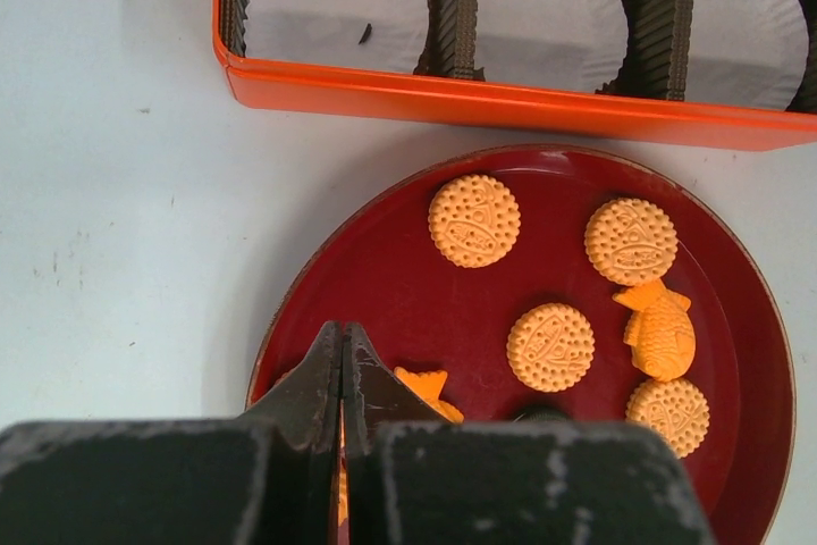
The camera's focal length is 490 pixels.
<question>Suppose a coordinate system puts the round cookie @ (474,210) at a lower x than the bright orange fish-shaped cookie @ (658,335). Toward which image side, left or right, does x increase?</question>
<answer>right</answer>
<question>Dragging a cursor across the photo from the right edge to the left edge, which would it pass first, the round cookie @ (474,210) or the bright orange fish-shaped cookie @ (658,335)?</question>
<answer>the bright orange fish-shaped cookie</answer>
